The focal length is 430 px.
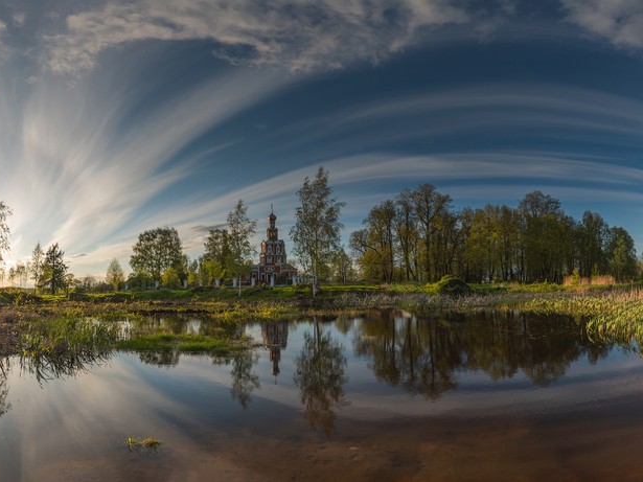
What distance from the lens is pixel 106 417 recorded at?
8.92m

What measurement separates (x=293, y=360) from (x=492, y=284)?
4495 cm

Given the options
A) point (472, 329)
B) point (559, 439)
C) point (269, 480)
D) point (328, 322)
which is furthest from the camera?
point (328, 322)

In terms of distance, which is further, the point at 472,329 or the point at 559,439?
the point at 472,329

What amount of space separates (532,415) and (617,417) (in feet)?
5.26

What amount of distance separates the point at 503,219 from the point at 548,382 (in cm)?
5483

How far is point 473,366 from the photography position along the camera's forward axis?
13.5 m

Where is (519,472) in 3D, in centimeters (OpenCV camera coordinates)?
(282, 331, 622)

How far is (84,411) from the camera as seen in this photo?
932cm

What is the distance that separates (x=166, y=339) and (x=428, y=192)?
47.6m

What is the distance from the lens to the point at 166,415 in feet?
29.5

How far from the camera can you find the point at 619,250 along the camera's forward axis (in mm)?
69614

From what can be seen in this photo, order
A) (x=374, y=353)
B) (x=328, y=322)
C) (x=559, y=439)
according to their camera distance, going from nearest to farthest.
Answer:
(x=559, y=439) < (x=374, y=353) < (x=328, y=322)

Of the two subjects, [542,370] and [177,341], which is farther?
[177,341]

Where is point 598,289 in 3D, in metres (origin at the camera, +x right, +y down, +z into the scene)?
(24.93, 4.36, 39.41)

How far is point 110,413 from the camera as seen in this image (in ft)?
30.1

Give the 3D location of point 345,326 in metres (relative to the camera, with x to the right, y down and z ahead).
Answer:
(1.37, 4.92, 24.57)

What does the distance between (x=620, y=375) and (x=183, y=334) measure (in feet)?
57.8

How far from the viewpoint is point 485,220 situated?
61909 mm

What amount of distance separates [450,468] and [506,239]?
60792 millimetres

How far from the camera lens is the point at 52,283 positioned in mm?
66846

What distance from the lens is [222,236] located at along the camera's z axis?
64.1 meters

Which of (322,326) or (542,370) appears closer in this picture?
(542,370)
